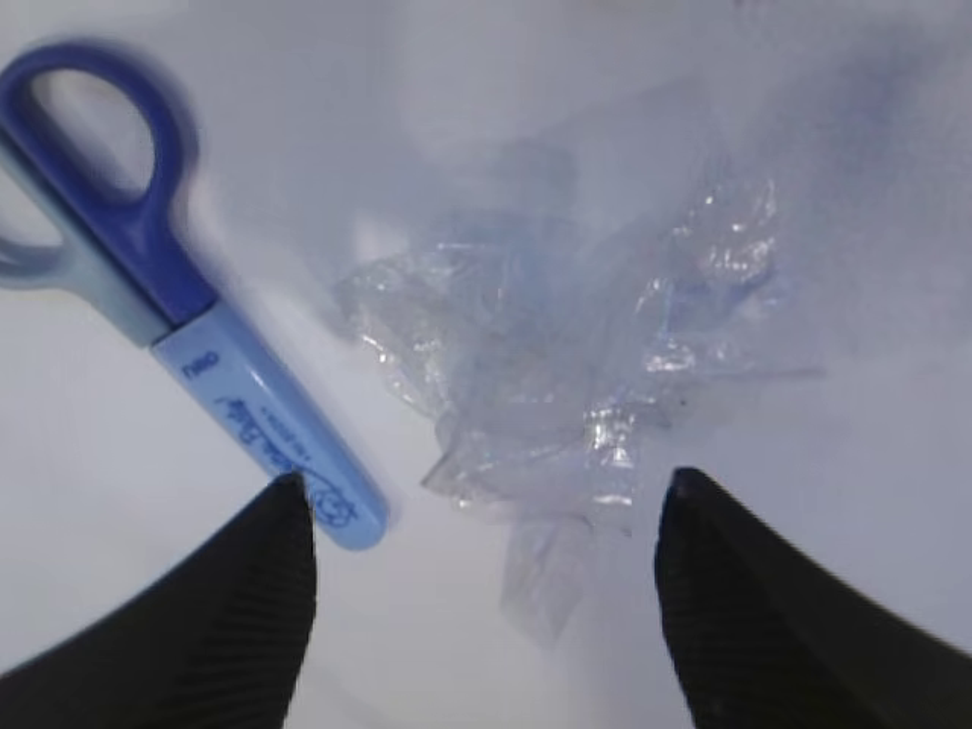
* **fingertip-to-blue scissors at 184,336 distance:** 2.9 inches.
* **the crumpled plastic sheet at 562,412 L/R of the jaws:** Right.
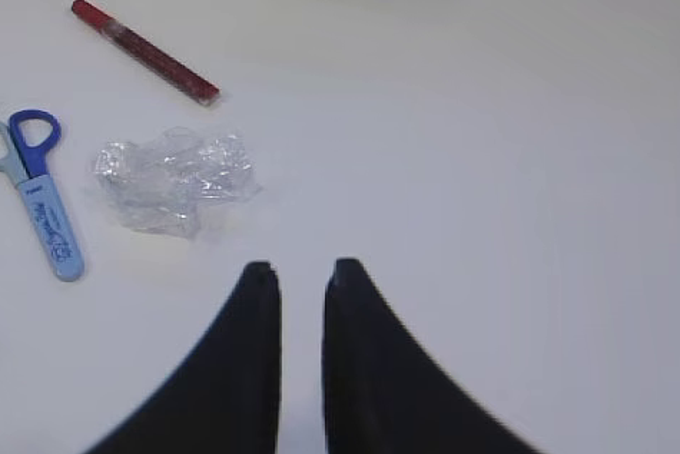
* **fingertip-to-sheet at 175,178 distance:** 11.9 inches.
